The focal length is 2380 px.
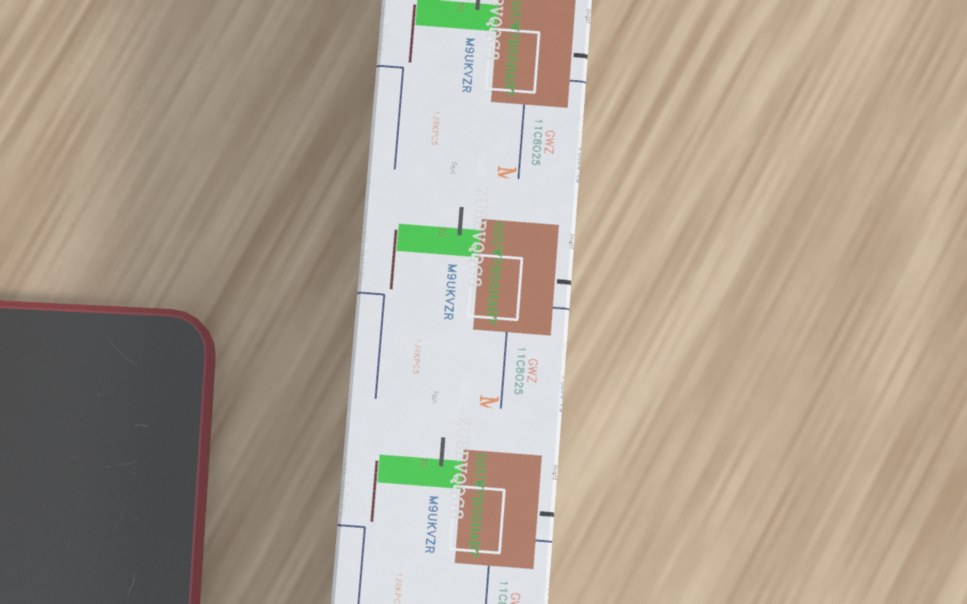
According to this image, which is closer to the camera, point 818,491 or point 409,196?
point 409,196

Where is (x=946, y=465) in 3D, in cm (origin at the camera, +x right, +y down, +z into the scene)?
(11.0, 3.9, 56.7)

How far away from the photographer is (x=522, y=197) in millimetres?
531

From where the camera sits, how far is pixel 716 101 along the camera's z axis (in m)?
0.578

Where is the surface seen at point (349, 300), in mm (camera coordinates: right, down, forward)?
(-32, 0, 571)

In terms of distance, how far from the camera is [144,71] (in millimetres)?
578

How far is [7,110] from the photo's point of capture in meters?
0.576

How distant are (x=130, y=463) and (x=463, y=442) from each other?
0.085 m

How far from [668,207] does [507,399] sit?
7.7 centimetres

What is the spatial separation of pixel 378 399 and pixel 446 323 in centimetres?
2.3

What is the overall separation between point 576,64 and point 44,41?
13.5 cm

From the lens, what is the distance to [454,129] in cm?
53.3

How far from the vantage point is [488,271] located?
20.81 inches

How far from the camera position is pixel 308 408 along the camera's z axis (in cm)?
56.7

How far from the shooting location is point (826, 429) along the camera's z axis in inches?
22.36

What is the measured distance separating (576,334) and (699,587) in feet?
0.219

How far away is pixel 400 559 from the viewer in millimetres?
520

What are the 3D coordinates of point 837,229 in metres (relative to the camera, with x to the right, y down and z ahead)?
(0.085, -0.018, 0.574)

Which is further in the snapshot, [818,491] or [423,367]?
[818,491]

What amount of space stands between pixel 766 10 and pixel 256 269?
139mm
